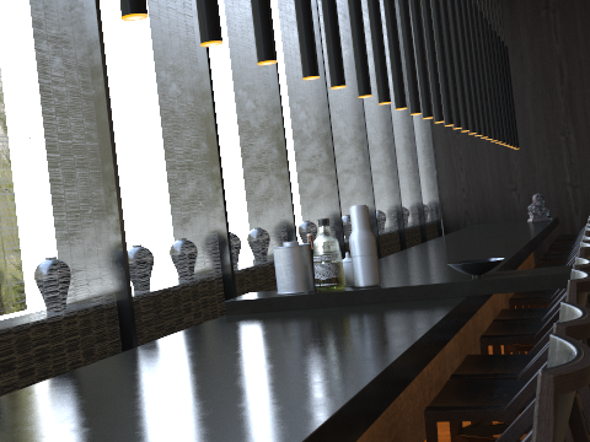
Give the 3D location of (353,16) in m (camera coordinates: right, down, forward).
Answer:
(0.25, -0.90, 4.81)

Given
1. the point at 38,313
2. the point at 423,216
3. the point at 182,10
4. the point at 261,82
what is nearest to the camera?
the point at 38,313

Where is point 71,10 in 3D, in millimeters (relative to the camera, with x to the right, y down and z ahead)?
(-1037, -983, 4987)

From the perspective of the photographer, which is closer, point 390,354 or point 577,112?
point 390,354

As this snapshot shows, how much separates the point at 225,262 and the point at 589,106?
9338 millimetres

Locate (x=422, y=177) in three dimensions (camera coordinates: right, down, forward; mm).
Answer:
(1719, -597, 15125)

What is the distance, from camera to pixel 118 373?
10.2ft

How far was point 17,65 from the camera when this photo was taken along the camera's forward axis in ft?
14.1

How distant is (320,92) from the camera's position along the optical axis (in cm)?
930

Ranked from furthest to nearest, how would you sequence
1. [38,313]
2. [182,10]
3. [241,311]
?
[182,10] > [241,311] > [38,313]

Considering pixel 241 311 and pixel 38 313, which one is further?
pixel 241 311

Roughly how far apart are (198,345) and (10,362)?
2.84ft

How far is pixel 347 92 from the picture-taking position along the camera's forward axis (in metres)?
10.4

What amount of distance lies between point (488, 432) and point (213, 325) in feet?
3.61

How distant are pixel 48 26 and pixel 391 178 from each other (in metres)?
7.83

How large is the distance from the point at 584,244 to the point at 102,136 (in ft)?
7.42

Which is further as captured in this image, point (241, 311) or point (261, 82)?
point (261, 82)

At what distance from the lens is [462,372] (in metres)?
3.94

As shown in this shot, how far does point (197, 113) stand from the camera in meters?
6.43

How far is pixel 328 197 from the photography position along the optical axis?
9.32m

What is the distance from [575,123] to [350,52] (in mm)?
4972

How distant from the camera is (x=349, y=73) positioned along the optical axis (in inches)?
423

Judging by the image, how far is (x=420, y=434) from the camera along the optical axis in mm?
5003
